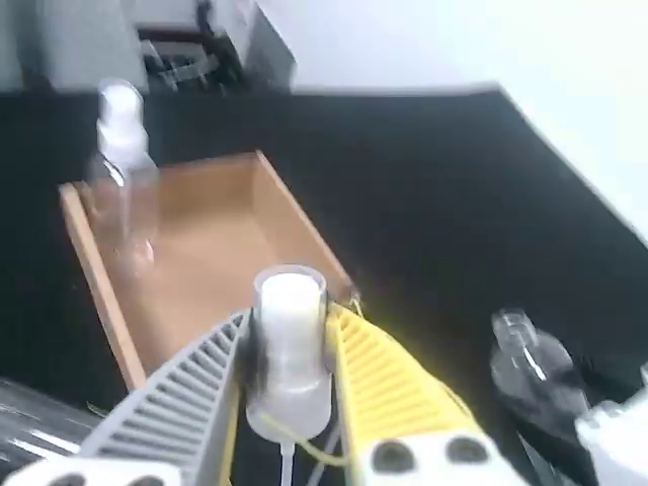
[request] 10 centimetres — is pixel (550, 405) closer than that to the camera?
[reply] no
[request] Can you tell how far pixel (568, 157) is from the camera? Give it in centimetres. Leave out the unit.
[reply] 66.9
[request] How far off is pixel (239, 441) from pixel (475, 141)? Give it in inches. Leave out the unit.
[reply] 20.0
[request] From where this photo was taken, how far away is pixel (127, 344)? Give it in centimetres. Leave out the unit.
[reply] 26.7
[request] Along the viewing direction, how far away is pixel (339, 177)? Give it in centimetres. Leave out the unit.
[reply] 49.7
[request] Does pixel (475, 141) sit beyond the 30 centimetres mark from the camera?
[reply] yes
